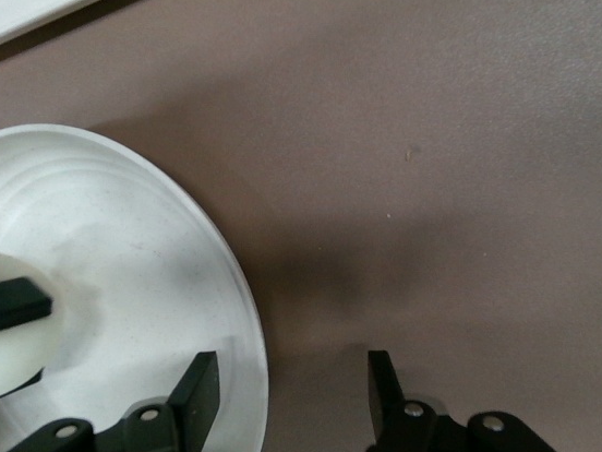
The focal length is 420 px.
- Which is the closer of the two, point (496, 109) or point (108, 151)? Answer in JSON.
- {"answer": "point (496, 109)"}
- Would you say point (581, 58) or point (39, 373) is farther from the camera? Answer in JSON.
- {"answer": "point (39, 373)"}
- Is it the case that point (591, 216) lies farther from the camera than point (97, 130)? Answer in JSON.
- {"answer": false}
- How much distance separates the camera from point (206, 293)? Report lengths in cm. Answer in JSON.
- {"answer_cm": 18.3}
